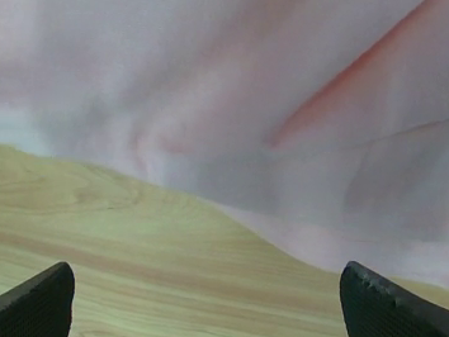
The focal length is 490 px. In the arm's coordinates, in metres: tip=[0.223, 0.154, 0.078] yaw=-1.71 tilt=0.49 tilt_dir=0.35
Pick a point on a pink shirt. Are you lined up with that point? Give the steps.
Pink shirt: pixel (242, 61)
Where the gripper would land: (246, 194)
Gap right in the image: about -0.003 m
Gap up in the image: about 0.054 m
Image right, in the arm's axes = (cos(yaw), sin(yaw)) = (cos(-1.71), sin(-1.71)) = (-0.139, -0.990)
Image up, in the arm's axes = (-sin(yaw), cos(yaw)) = (0.990, -0.139)
Move = gap right * image right + gap up * image up = -0.003 * (-0.139, -0.990) + 0.054 * (0.990, -0.139) = (0.054, -0.005) m
Target = tip + move = (0.223, 0.154) + (0.054, -0.005) = (0.277, 0.149) m
Distance to move = sqrt(0.054^2 + (-0.005)^2) = 0.054 m
Lined up (within 0.02 m)? 0.054 >= 0.02, so no
